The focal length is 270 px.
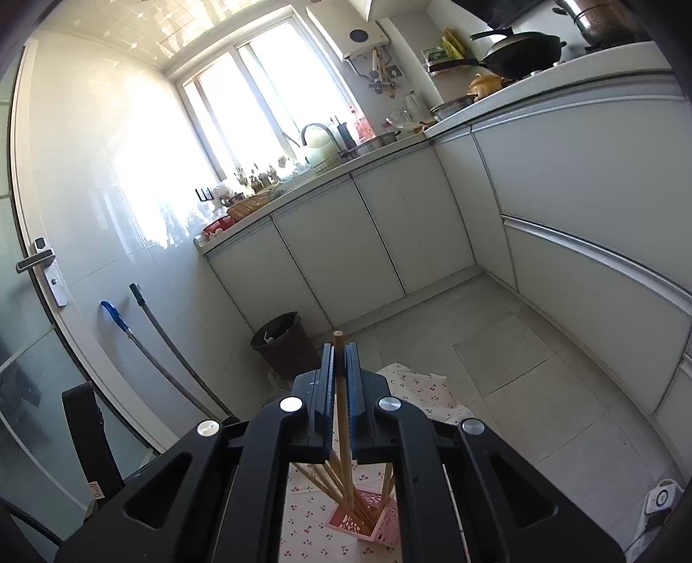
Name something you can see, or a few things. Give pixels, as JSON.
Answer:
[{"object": "holder", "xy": [372, 520]}]

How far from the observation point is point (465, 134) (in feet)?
2.350

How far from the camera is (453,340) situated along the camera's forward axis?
0.987 metres

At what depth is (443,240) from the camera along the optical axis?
119.2 centimetres

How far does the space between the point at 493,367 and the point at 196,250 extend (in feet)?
4.439

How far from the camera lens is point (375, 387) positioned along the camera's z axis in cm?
8.9

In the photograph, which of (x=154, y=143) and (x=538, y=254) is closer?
(x=538, y=254)

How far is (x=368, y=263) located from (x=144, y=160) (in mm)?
1232

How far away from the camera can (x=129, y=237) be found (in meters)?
0.746

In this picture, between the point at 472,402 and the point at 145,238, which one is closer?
the point at 472,402

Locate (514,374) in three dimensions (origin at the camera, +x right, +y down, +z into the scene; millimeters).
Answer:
(552, 280, 688)

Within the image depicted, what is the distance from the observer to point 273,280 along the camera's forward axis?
125.8cm

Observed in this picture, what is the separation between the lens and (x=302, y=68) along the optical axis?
1.375 meters

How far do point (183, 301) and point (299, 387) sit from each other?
1064 mm

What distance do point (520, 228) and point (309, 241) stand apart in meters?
0.865

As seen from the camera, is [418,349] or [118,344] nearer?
[118,344]

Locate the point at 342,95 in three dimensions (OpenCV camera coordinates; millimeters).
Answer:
(6, -1255, 1427)

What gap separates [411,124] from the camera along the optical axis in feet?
4.077
